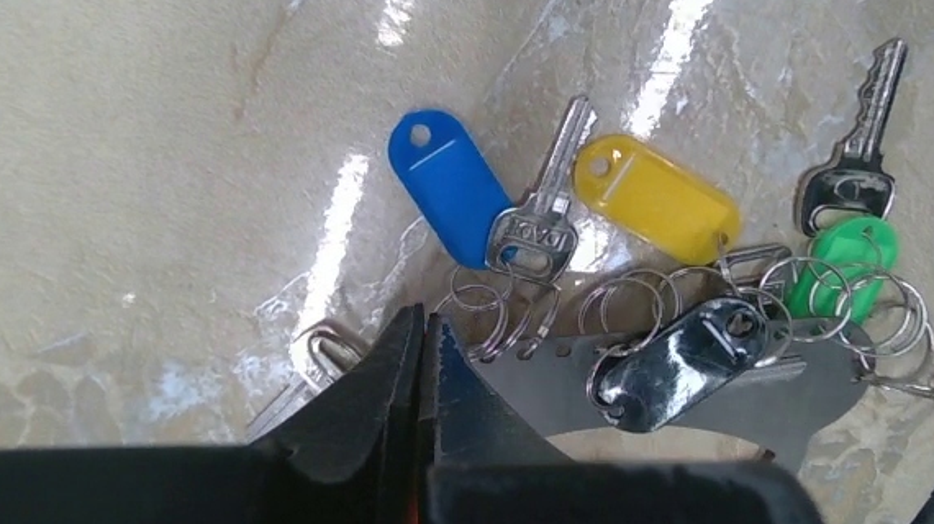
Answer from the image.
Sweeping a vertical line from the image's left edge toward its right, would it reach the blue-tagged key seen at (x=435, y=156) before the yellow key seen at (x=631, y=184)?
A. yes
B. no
A
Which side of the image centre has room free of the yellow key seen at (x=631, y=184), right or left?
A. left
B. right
A
